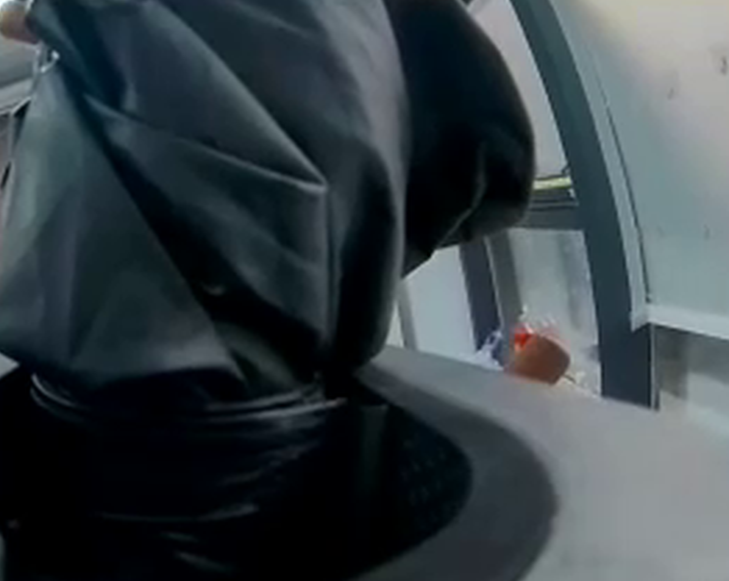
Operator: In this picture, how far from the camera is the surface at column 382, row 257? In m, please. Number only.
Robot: 0.092
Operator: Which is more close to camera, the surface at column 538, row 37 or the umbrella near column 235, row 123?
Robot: umbrella near column 235, row 123
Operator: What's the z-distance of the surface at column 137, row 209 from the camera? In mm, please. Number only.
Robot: 68
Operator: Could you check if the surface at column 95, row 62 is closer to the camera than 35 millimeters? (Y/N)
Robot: N
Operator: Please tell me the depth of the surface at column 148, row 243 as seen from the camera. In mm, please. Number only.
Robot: 71
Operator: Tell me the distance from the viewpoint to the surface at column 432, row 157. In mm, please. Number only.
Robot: 100
